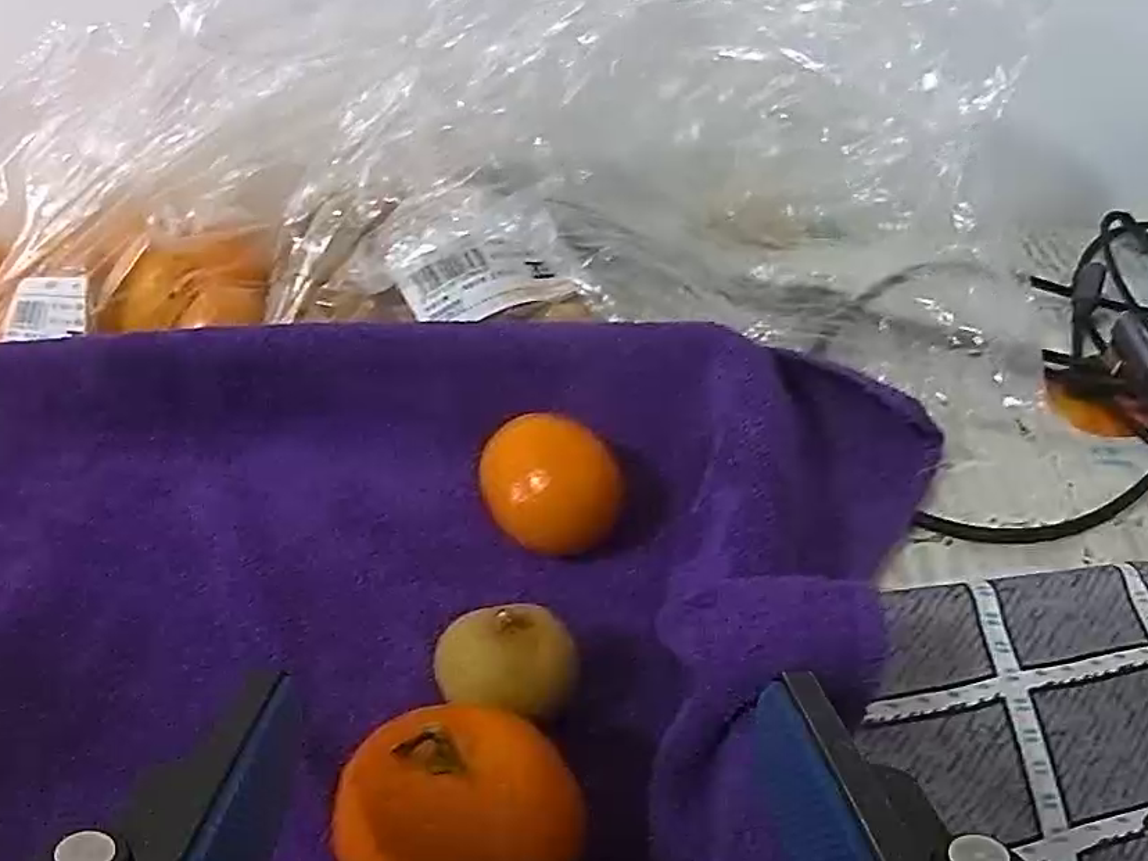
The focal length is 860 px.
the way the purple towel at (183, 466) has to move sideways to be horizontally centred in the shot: right.
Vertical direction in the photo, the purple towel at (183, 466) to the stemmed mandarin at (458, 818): down.
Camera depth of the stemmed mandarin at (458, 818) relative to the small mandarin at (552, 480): closer.
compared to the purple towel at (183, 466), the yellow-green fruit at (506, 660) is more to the right in this shot.
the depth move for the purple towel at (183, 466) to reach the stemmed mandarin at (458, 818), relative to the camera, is closer
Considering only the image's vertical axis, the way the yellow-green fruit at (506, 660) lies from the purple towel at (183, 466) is down.
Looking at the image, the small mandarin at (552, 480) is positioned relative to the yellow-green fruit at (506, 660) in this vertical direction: up.
